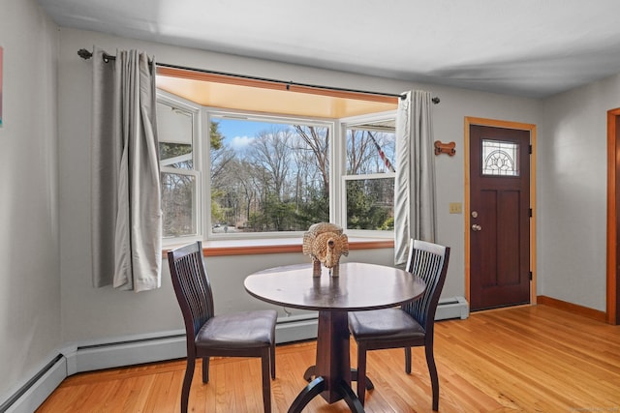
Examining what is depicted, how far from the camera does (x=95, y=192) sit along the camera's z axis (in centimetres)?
207

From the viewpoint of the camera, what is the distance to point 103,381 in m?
2.04

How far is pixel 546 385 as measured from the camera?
1.97m

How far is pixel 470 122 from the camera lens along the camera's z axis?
326 centimetres

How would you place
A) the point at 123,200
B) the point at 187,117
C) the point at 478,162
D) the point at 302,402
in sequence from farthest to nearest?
the point at 478,162 > the point at 187,117 > the point at 123,200 > the point at 302,402

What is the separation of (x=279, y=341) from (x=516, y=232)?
2.81 meters

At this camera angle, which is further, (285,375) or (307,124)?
(307,124)

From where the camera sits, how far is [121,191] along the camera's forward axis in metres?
2.06

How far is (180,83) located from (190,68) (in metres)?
0.15

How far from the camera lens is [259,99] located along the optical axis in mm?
2766

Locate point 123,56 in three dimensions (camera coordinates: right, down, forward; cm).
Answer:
(-123, -99, 208)

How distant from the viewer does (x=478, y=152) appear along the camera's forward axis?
3.30 meters

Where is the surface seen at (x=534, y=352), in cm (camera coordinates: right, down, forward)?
(172, 112, 242)

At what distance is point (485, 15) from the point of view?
1.99 meters

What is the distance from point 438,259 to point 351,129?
1.83m

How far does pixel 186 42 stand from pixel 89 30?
0.62 m

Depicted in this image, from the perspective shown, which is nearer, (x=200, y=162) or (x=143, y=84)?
(x=143, y=84)

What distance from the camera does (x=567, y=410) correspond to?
1.73m

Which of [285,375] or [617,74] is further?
[617,74]

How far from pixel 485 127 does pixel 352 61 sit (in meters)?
1.72

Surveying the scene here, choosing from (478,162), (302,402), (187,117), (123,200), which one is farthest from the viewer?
(478,162)

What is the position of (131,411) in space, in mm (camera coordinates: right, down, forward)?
(-995, 1143, 1757)

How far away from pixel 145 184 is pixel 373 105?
2.09 m
